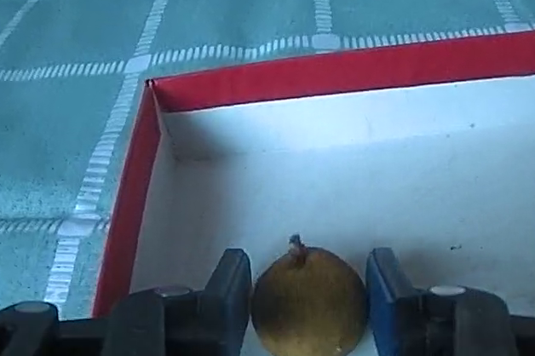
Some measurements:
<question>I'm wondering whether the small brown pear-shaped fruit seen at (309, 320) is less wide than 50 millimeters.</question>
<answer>yes</answer>
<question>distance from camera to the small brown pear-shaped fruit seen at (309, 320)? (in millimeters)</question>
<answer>144</answer>
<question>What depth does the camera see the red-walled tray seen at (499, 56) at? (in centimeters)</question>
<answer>21.6</answer>
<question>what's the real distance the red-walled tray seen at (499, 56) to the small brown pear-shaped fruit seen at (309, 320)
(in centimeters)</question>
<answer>12.0</answer>
